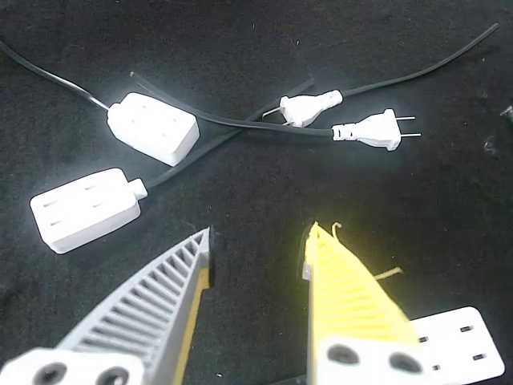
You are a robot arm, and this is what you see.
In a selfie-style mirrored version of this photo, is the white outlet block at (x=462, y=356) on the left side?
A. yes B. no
A.

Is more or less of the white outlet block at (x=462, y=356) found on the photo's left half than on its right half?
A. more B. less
B.

